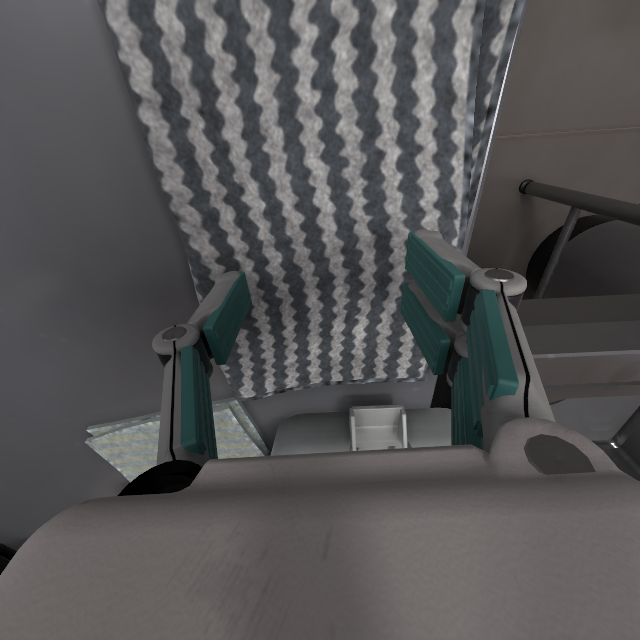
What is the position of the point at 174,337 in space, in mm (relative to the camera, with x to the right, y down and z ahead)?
(-48, 6, 92)

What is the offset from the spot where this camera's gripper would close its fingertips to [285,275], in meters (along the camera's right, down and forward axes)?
(-0.023, -0.015, 0.037)

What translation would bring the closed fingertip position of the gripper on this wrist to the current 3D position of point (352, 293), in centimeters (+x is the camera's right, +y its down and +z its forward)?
(1.7, -0.5, 4.4)

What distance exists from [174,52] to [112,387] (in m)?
0.234

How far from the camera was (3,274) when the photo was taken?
17.8cm

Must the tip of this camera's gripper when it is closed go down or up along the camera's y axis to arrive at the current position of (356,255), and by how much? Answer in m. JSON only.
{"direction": "up", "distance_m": 0.025}

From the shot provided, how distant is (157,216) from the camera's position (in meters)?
0.159

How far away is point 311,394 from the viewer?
0.241 m

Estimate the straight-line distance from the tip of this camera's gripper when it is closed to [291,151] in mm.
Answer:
69

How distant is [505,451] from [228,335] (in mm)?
95

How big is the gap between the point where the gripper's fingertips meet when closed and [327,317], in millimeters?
54

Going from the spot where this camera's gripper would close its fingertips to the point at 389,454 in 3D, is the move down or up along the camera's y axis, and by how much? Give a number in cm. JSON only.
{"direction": "down", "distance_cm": 3.2}

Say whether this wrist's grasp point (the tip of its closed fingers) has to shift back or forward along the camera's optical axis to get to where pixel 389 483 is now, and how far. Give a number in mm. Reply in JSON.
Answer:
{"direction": "back", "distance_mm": 92}

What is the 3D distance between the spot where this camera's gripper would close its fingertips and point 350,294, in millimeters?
47

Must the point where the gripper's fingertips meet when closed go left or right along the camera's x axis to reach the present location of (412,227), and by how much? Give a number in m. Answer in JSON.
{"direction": "right", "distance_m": 0.047}

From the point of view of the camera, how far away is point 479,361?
6.7 cm

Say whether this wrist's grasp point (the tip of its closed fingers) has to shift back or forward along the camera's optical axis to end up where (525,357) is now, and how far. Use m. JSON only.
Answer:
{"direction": "back", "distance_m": 0.073}

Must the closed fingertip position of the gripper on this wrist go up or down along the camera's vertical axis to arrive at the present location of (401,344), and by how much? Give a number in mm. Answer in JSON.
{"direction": "down", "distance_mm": 29}

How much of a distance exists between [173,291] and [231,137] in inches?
4.04

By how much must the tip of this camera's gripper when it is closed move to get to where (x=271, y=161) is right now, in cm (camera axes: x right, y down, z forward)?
(-2.6, -6.4, 0.4)
